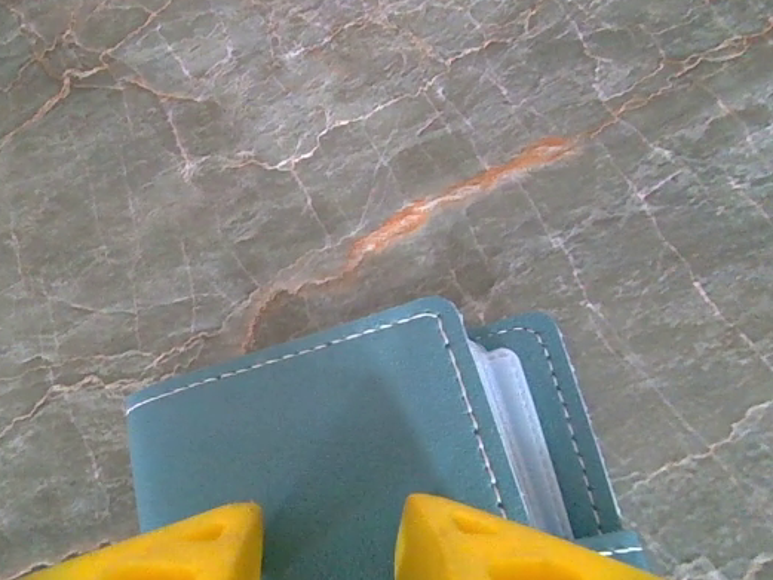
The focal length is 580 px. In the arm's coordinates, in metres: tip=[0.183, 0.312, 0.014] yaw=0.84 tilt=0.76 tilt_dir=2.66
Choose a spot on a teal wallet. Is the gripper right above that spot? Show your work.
Teal wallet: pixel (331, 422)
Going straight down, the gripper lands at: (339, 532)
Gap right in the image ≈ -0.001 m
Gap up in the image ≈ 0.018 m
Image right, in the arm's axes = (cos(yaw), sin(yaw)) = (cos(0.84), sin(0.84)) = (0.667, 0.745)
Image up, in the arm's axes = (-sin(yaw), cos(yaw)) = (-0.745, 0.667)
Move = gap right * image right + gap up * image up = -0.001 * (0.667, 0.745) + 0.018 * (-0.745, 0.667) = (-0.014, 0.011) m
Goal = tip + move = (0.183, 0.312) + (-0.014, 0.011) = (0.169, 0.323) m
Length of the move = sqrt((-0.014)^2 + 0.011^2) = 0.018 m
Lined up (within 0.02 m)? 0.018 < 0.02, so yes
